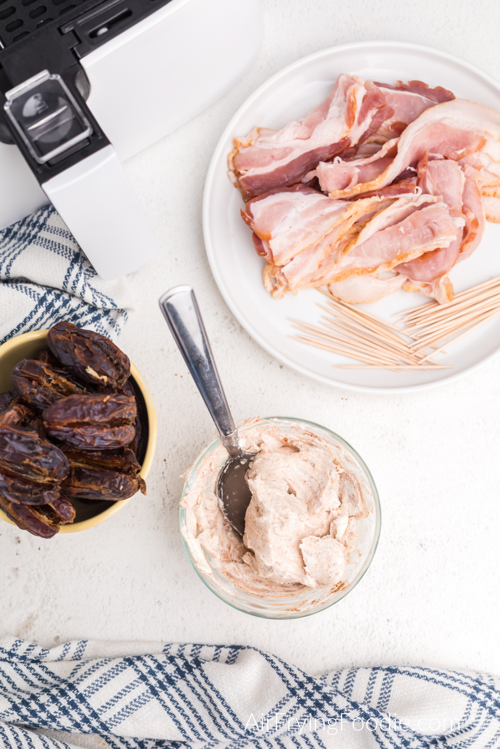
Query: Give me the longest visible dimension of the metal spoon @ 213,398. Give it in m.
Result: 0.129 m
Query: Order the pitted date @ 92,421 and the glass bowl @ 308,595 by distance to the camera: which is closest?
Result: the pitted date
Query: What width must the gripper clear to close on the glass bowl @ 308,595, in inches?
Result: 4.5 in
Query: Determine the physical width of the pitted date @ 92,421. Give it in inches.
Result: 1.0 in
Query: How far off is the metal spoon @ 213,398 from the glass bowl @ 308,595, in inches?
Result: 5.5 in
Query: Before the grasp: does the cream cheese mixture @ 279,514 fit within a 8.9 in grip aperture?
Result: yes
